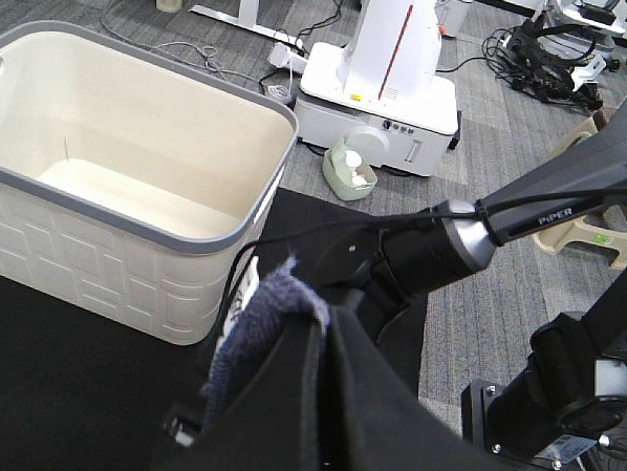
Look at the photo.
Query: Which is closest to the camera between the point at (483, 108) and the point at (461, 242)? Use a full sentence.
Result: The point at (483, 108) and the point at (461, 242) differ in depth, and the closer of them is the point at (461, 242).
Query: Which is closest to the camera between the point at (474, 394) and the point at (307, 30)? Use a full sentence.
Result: The point at (474, 394) and the point at (307, 30) differ in depth, and the closer of them is the point at (474, 394).
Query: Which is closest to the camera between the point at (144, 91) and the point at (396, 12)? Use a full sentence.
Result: The point at (144, 91) and the point at (396, 12) differ in depth, and the closer of them is the point at (144, 91).
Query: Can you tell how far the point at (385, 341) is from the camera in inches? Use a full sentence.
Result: The distance from the camera to the point at (385, 341) is 26.3 inches.
